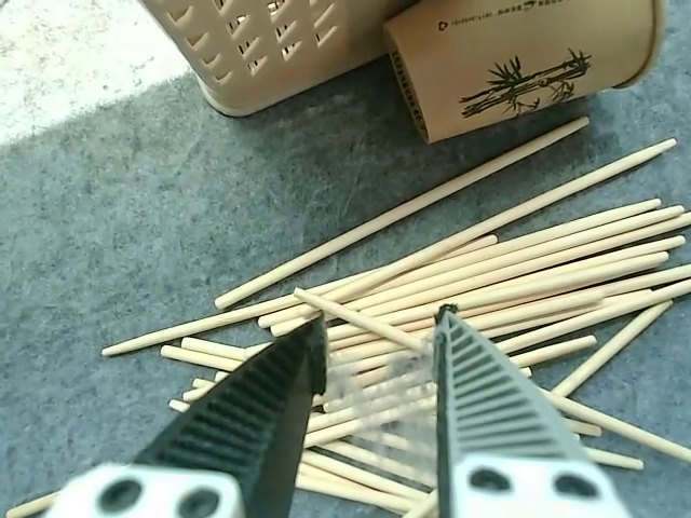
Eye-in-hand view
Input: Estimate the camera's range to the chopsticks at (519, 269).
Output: 220 millimetres
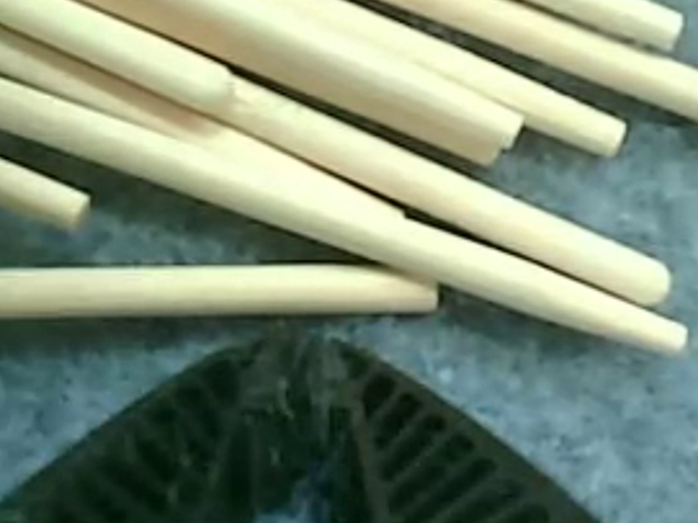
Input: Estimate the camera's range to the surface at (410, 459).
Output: 105 millimetres
